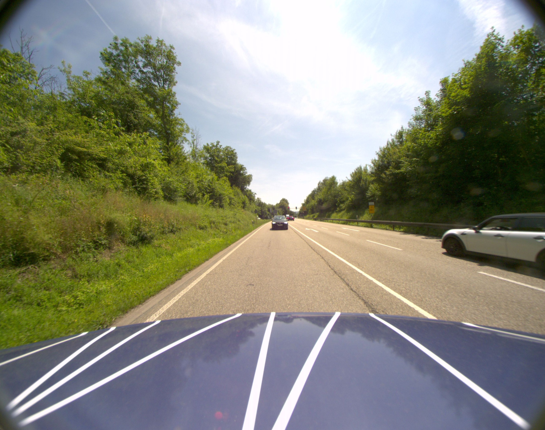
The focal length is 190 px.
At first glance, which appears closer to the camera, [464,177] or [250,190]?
[464,177]

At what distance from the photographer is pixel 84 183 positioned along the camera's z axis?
7.47m

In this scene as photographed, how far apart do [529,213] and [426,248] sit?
6282 millimetres

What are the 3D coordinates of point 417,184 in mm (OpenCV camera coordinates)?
(13149, -3003, 17502)

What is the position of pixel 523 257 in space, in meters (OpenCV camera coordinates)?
(6.02, 0.97, 4.62)

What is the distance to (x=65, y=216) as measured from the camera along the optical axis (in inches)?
208

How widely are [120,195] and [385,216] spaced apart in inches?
944

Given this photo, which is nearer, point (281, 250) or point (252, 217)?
point (281, 250)

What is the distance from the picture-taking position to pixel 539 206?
969cm

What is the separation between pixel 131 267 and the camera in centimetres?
567

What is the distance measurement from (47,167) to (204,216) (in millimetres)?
8347

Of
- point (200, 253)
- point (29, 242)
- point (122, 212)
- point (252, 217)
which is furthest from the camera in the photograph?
point (252, 217)

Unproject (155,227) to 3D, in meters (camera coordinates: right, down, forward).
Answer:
(-4.96, 0.46, 8.07)

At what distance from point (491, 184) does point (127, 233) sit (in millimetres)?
20467

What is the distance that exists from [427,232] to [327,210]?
141ft

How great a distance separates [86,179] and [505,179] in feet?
73.0

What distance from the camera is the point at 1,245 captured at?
3583 millimetres

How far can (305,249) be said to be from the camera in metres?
8.88

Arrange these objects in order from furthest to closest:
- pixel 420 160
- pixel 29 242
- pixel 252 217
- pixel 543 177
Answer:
1. pixel 252 217
2. pixel 420 160
3. pixel 543 177
4. pixel 29 242

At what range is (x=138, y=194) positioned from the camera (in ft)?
32.1

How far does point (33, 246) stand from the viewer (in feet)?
12.6

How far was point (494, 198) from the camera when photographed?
1183 cm

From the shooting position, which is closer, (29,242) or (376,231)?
(29,242)
